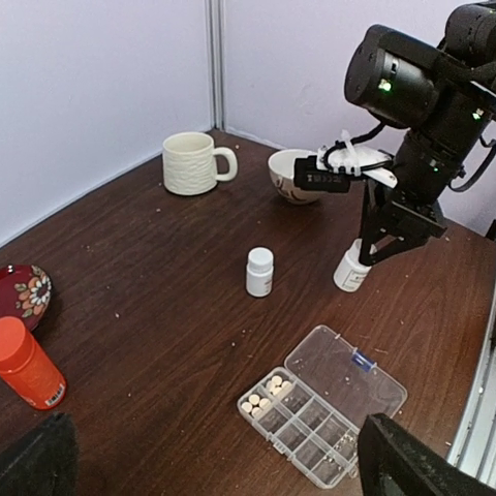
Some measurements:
To crop away whatever lies beyond the small white bottle near (261,258), on the side opposite the orange bottle near (9,346), which edge of the image would you trim, left or right?
Right.
Would the orange bottle near (9,346) have to move leftward in the picture to reach its centre?
No.
If the only one of the small white bottle near (261,258) and the orange bottle near (9,346) left unmoved is the one nearest the lens, is the orange bottle near (9,346) left unmoved?
Yes.
